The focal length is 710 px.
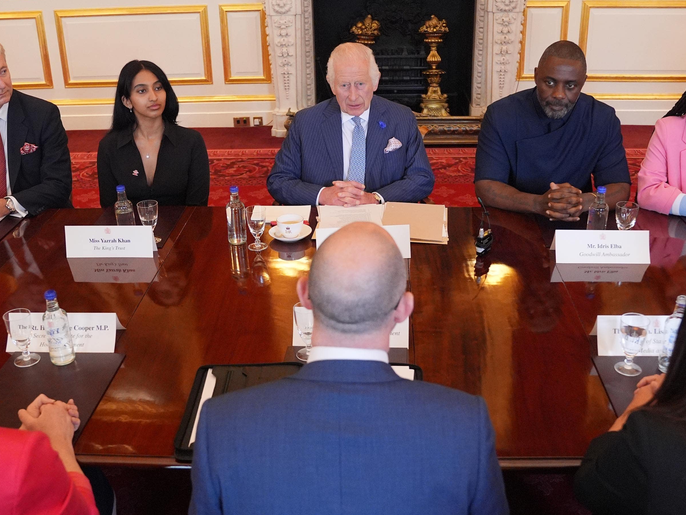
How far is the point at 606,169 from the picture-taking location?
2.92 m

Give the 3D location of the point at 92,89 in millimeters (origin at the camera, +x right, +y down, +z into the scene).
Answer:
(-2087, -1393, 5964)

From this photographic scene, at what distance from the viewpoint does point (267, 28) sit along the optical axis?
557 centimetres

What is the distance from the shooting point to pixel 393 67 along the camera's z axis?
599cm

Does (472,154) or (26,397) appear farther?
(472,154)

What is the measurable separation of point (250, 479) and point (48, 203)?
2195 mm

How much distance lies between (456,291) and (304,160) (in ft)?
3.96

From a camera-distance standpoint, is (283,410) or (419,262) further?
(419,262)

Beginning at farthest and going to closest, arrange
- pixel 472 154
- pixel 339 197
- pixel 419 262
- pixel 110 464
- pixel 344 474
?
pixel 472 154 → pixel 339 197 → pixel 419 262 → pixel 110 464 → pixel 344 474

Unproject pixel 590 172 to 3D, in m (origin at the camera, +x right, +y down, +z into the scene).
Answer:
(1.04, -0.35, 2.98)

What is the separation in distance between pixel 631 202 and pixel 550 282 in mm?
607

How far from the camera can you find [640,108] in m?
5.74

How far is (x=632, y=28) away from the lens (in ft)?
18.1

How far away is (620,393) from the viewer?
4.94 feet

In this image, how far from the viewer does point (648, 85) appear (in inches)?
224

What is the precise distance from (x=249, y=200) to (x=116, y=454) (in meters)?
3.23

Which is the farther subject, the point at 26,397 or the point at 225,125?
the point at 225,125

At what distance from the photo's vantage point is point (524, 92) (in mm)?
2920

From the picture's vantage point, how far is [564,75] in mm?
2702

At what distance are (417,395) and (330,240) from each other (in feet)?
0.96

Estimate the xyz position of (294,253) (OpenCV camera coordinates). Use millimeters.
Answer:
(-153, -11, 2243)

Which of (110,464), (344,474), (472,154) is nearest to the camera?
(344,474)

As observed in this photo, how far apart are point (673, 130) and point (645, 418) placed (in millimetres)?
1878
